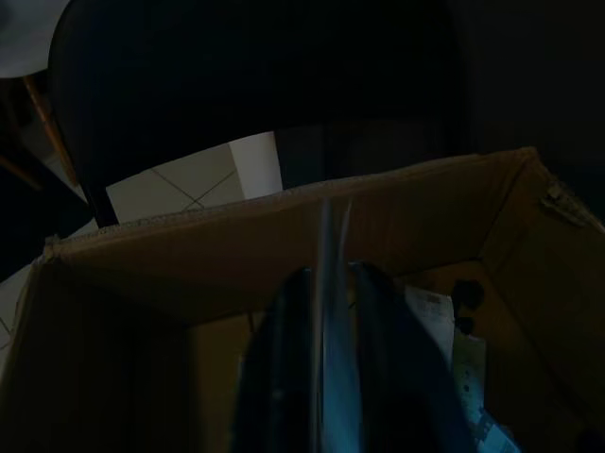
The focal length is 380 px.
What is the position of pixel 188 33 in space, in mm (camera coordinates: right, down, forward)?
(-95, -161, 322)

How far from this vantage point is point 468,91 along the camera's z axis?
399 millimetres

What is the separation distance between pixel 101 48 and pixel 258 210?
193 millimetres

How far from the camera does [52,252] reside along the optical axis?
0.268 m

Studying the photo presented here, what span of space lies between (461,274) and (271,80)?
256mm

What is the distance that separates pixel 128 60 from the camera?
0.318m

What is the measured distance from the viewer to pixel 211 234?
27.9 cm

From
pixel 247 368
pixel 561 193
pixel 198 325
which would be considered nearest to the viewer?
pixel 247 368

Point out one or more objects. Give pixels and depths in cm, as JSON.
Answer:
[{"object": "box", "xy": [236, 236], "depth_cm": 28.4}]

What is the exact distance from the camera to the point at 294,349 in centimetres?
7.6

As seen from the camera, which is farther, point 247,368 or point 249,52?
point 249,52

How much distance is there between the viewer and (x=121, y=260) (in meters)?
0.283

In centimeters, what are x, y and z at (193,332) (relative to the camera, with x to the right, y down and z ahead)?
(-9.9, 9.9, 35.0)

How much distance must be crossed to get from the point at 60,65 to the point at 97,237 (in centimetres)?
16.0

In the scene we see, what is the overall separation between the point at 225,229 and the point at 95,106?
16.5 cm

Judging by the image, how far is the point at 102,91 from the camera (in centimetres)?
32.1

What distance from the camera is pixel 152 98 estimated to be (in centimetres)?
33.1
